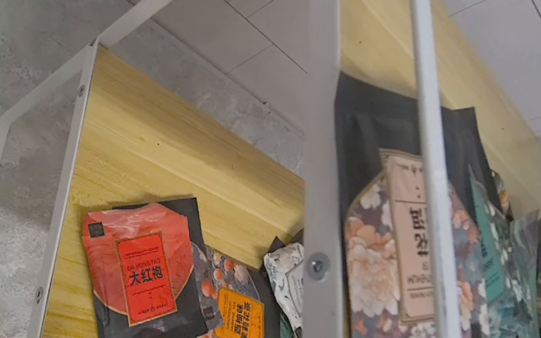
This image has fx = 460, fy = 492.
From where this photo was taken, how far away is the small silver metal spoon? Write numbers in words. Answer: not visible
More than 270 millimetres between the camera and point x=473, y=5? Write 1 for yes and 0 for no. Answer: 1
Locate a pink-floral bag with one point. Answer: x=397, y=267
